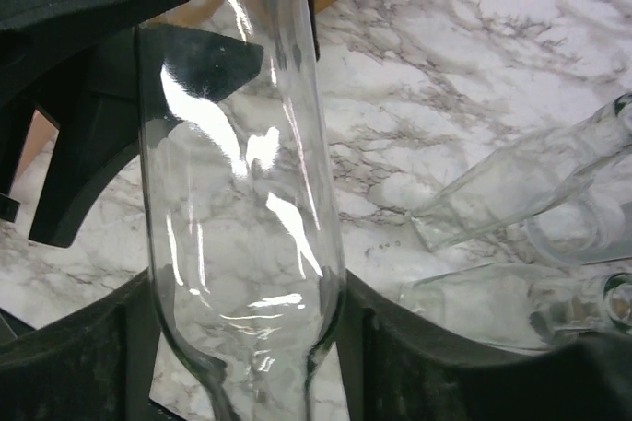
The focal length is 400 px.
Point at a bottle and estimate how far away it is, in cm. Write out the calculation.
Pixel: (538, 172)
Opposite edges: (520, 139), (553, 206)
Size in pixels = √((553 − 520)² + (206 − 139)²) = 75 px
True size ≈ 5.1 cm
Depth = focal length × true size ÷ size in pixels = 400 × 5.1 ÷ 75 = 27.2 cm
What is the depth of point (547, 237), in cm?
44.8
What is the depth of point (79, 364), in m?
0.080
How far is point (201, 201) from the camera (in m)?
0.125
